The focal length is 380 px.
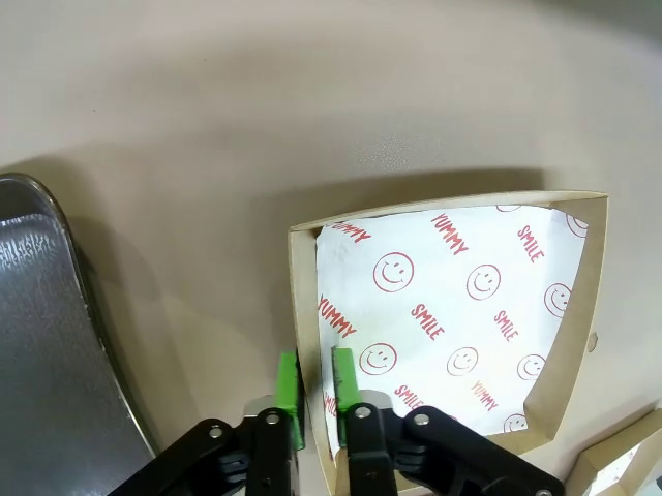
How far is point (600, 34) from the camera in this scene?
5.33 inches

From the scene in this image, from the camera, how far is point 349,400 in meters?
0.11

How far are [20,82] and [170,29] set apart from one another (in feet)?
0.26

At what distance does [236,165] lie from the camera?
14.2cm

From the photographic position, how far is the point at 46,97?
0.12 meters

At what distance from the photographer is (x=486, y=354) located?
0.593 ft

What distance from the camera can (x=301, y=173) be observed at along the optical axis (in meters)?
0.15

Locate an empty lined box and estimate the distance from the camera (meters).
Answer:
(455, 310), 0.170 meters

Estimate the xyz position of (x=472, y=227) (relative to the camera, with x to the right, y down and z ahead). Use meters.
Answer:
(0.065, -0.012, 0.157)

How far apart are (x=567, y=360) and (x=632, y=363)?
0.13 metres

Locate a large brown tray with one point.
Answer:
(42, 341)

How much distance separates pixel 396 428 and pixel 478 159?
0.12 m

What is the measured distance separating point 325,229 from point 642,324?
246 mm

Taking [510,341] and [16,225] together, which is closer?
[16,225]

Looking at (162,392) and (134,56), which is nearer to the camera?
(134,56)

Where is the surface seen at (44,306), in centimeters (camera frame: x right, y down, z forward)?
(-13.7, 2.5, 14.7)

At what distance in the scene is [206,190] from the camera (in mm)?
144

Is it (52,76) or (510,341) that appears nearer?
(52,76)

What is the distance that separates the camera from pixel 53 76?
0.390 feet
